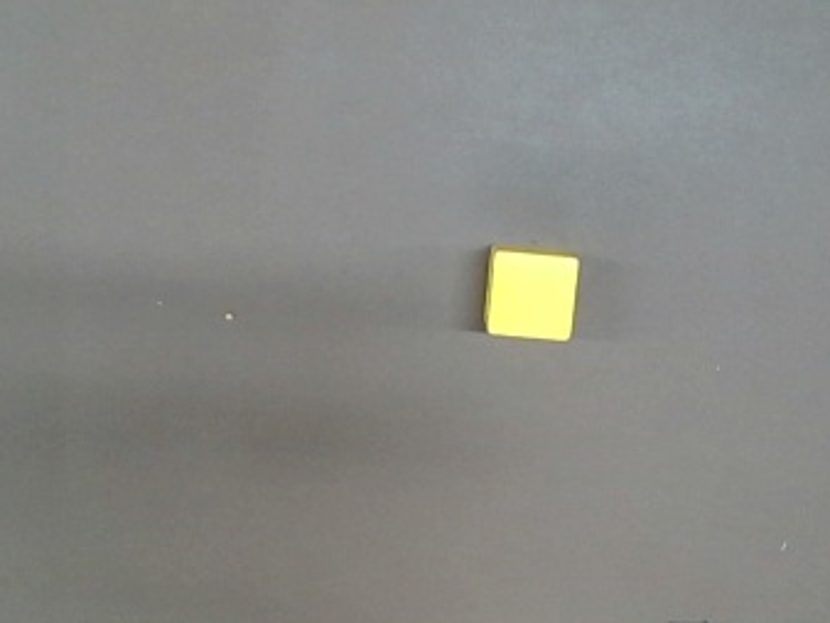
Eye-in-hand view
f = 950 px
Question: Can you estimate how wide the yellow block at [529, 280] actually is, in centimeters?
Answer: Roughly 5.1 cm.

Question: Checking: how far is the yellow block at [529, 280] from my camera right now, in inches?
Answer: Roughly 21.8 in.

